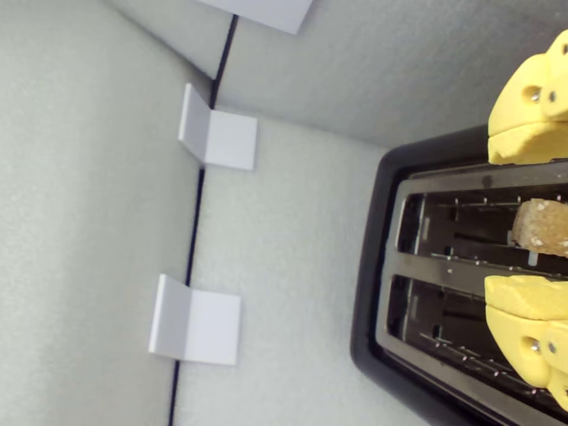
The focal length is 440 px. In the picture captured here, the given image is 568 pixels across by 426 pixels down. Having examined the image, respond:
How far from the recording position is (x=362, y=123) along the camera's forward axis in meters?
0.578

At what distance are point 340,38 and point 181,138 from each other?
19.8cm

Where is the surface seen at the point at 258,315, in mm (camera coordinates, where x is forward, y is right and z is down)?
(487, -28, 113)

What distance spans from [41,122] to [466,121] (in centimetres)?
46.8

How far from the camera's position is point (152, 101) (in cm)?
46.2

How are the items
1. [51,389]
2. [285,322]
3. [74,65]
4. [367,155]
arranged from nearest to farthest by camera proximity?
[51,389], [74,65], [285,322], [367,155]

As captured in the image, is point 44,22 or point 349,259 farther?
point 349,259

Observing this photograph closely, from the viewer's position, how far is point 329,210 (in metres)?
0.563

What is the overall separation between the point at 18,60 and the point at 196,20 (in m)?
0.187

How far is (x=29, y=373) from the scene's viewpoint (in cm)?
29.5

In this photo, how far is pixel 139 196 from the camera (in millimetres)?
421

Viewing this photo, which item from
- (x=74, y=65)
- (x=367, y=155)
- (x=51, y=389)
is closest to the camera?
(x=51, y=389)

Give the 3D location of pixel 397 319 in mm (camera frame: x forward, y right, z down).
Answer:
(403, 102, 96)

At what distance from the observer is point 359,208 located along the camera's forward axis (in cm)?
57.6

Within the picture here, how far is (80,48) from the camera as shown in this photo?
0.395m

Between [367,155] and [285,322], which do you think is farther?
[367,155]

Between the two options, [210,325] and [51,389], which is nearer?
[51,389]

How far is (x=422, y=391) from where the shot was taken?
345mm

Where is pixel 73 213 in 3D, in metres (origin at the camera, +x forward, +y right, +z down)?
(0.352, -0.171, 0.001)

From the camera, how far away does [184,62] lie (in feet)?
1.715

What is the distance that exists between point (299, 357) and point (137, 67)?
1.152ft

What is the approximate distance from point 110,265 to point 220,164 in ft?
0.688

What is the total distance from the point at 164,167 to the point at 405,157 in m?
0.245
